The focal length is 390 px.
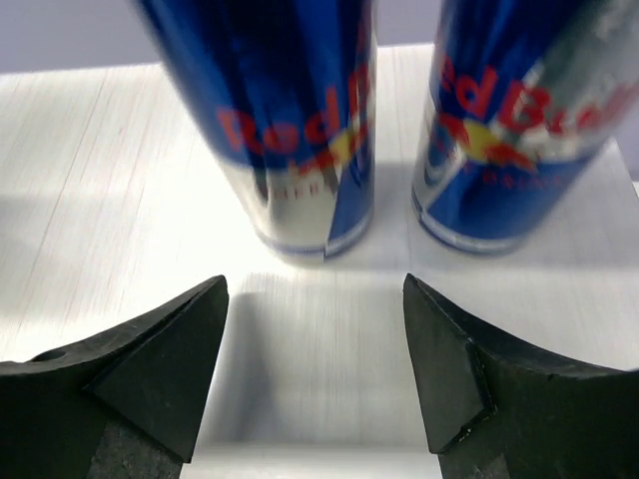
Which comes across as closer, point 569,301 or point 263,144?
point 263,144

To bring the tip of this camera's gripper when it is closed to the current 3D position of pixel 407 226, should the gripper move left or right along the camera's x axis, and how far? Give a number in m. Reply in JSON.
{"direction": "right", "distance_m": 0.038}

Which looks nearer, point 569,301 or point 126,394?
point 126,394

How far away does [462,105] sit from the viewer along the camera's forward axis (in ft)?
0.324

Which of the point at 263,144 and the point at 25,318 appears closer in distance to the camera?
the point at 263,144

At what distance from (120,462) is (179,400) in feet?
0.082

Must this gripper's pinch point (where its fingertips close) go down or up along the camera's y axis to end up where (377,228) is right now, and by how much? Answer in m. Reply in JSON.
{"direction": "up", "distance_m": 0.022}

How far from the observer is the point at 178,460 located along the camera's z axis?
0.334 feet

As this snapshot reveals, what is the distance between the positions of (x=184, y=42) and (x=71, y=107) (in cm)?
18.1

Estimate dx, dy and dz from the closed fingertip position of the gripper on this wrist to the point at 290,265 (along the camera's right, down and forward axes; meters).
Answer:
(-0.010, -0.007, 0.008)

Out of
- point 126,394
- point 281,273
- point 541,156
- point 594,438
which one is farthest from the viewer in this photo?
point 281,273

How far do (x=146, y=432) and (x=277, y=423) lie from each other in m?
0.058

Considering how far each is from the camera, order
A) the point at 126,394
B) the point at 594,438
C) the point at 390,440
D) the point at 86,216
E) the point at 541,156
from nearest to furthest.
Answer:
the point at 594,438
the point at 126,394
the point at 541,156
the point at 390,440
the point at 86,216

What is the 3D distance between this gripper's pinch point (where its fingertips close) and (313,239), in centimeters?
2.1

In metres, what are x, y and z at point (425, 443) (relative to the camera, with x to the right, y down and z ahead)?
(0.032, 0.067, 0.126)

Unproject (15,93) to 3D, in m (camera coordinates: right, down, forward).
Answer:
(-0.176, -0.081, 0.218)

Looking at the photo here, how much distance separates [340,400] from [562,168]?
0.327 feet

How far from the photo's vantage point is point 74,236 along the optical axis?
17.3cm

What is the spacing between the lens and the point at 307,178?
0.108m

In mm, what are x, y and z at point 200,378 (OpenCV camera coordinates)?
(-38, 43, 118)

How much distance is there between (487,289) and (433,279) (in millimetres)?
20

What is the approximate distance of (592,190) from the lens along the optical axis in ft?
0.521

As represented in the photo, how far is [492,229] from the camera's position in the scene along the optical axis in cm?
13.5

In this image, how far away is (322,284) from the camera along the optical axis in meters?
0.152

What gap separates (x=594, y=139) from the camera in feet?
0.316

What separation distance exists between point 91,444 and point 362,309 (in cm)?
9.7

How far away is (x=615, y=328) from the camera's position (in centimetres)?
13.6
